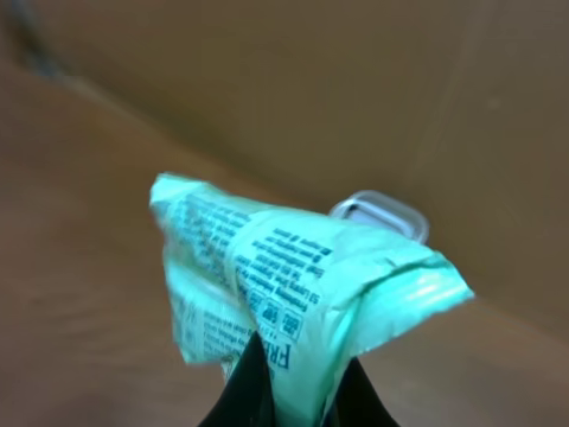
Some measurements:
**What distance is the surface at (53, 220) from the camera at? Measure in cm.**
Approximately 47.6 centimeters

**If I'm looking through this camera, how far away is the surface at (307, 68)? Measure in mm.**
Approximately 405 millimeters

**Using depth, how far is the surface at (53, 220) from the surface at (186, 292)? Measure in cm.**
Approximately 42.8 centimeters

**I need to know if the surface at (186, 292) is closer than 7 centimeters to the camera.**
No

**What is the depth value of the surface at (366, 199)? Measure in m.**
Approximately 0.390 meters

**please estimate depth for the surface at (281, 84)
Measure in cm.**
Approximately 44.1 centimeters

